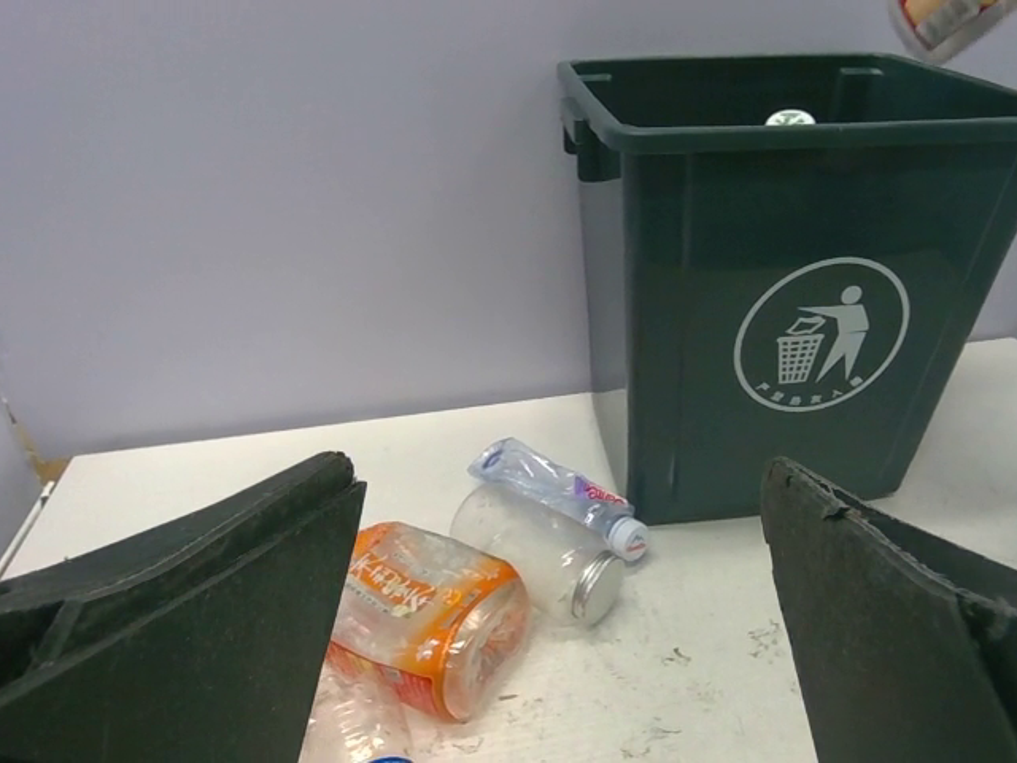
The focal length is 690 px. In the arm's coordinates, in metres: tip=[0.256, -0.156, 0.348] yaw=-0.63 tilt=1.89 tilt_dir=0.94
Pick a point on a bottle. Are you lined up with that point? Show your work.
Bottle: at (571, 571)
Spot straight below the gripper: below the image
Gap right in the image ≈ 0.003 m
Gap up in the image ≈ 0.226 m
Image right, in the arm's axes = (cos(yaw), sin(yaw)) = (cos(-0.63), sin(-0.63)) = (0.808, -0.589)
Image up, in the arm's axes = (-sin(yaw), cos(yaw)) = (0.589, 0.808)
Move = gap right × image right + gap up × image up = 0.003 × (0.808, -0.589) + 0.226 × (0.589, 0.808) = (0.136, 0.181) m
New position = tip + move = (0.256, -0.156) + (0.136, 0.181) = (0.392, 0.025) m
Length of the move = √(0.136² + 0.181²) = 0.226 m
Lined up (within 0.02 m)? 0.226 ≥ 0.02, so no
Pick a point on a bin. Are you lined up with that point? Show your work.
Bin: at (795, 245)
Spot straight below the gripper: below the image
Gap right in the image ≈ 0.143 m
Gap up in the image ≈ 0.307 m
Image right, in the arm's axes = (cos(yaw), sin(yaw)) = (cos(-0.63), sin(-0.63)) = (0.808, -0.589)
Image up, in the arm's axes = (-sin(yaw), cos(yaw)) = (0.589, 0.808)
Move = gap right × image right + gap up × image up = 0.143 × (0.808, -0.589) + 0.307 × (0.589, 0.808) = (0.296, 0.164) m
New position = tip + move = (0.256, -0.156) + (0.296, 0.164) = (0.552, 0.008) m
Length of the move = √(0.296² + 0.164²) = 0.338 m
Lined up (within 0.02 m)? 0.338 ≥ 0.02, so no
